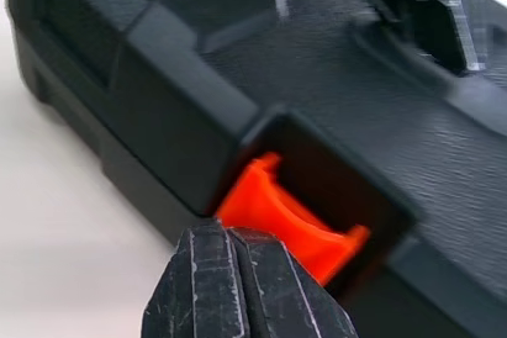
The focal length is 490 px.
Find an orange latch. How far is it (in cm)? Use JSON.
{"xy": [290, 220], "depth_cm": 9.8}
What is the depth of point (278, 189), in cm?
10.5
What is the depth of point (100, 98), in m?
0.134
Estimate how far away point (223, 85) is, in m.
0.111
